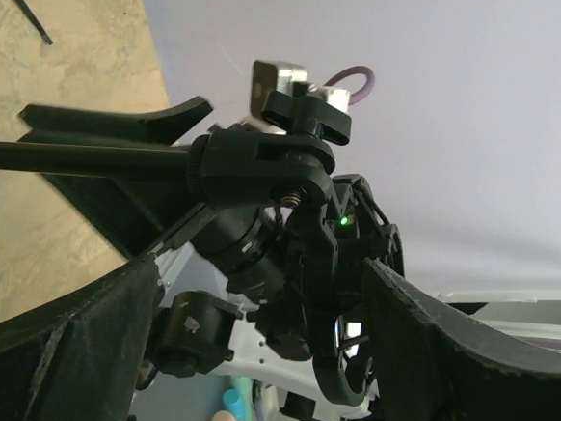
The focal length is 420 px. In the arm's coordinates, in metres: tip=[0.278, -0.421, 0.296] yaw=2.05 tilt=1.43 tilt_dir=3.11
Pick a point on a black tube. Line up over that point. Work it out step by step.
Black tube: at (154, 164)
Spot straight below the gripper: left of the picture
Error right in the picture ≈ 0.003 m
Error up in the picture ≈ 0.041 m
Picture right, in the arm's axes = (cos(yaw), sin(yaw)) = (cos(2.05), sin(2.05)) = (-0.461, 0.887)
Picture up, in the arm's axes = (-sin(yaw), cos(yaw)) = (-0.887, -0.461)
Move = error right × picture right + error up × picture up = 0.003 × (-0.461, 0.887) + 0.041 × (-0.887, -0.461) = (-0.038, -0.016) m
New position = tip + move = (0.278, -0.421) + (-0.038, -0.016) = (0.240, -0.437) m
Length of the move = √((-0.038)² + (-0.016)²) = 0.041 m
Already lined up (within 0.02 m)? 0.041 ≥ 0.02, so no
